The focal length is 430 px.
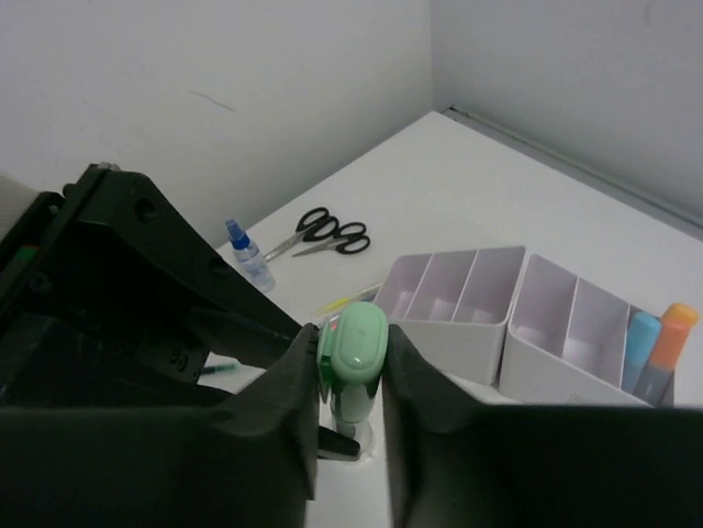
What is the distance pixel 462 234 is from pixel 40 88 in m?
0.56

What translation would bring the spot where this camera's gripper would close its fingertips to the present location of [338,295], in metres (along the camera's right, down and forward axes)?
(-0.023, 0.014, 0.434)

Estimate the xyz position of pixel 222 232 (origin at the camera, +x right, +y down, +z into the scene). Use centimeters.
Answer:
(-24.5, -6.3, 78.4)

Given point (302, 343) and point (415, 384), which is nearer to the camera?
point (415, 384)

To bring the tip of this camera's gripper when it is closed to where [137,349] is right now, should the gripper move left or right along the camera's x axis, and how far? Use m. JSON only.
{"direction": "left", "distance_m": 0.075}

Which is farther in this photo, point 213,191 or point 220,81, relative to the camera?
point 213,191

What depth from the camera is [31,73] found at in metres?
0.49

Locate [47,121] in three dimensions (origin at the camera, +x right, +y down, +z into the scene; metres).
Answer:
(-0.383, -0.180, 0.529)

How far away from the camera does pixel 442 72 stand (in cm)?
84.7

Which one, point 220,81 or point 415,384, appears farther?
point 220,81

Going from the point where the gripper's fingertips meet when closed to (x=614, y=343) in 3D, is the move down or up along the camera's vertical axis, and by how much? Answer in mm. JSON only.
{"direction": "down", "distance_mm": 49}

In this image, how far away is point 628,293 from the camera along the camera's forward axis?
509 millimetres

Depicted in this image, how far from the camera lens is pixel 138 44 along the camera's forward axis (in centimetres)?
54.3

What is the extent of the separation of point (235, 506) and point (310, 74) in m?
0.75

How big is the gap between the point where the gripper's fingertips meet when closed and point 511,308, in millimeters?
260

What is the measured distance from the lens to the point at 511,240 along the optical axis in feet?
1.93

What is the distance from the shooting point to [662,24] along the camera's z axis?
1.675 ft

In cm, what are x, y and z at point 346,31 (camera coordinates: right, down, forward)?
(-1.8, -38.9, 70.8)

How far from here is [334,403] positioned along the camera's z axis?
128mm

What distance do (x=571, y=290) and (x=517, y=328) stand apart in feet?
0.35

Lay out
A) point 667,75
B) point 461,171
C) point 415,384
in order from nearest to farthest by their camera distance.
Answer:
1. point 415,384
2. point 667,75
3. point 461,171

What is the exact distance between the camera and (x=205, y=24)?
57.6 cm

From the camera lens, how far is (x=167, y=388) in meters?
0.13

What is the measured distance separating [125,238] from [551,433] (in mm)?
125

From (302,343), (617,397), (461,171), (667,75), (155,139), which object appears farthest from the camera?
(461,171)

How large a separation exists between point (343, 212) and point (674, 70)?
18.41 inches

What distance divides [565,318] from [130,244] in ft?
1.24
